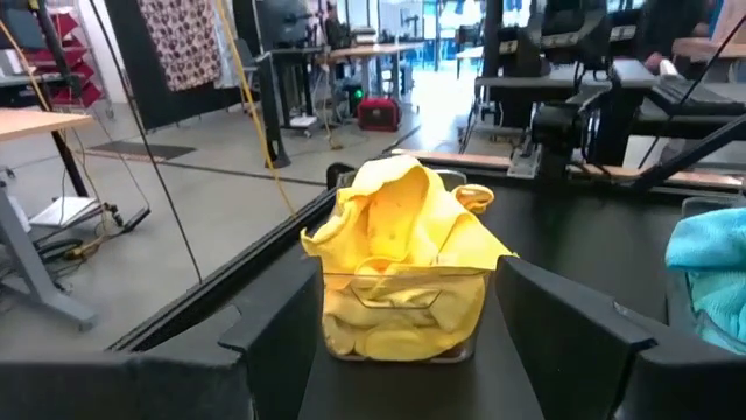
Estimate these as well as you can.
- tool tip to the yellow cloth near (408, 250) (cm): 20.7
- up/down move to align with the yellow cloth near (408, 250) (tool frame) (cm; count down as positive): 8.1
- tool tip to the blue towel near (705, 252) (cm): 32.7
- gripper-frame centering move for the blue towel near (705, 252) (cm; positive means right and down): 26.0, 7.9
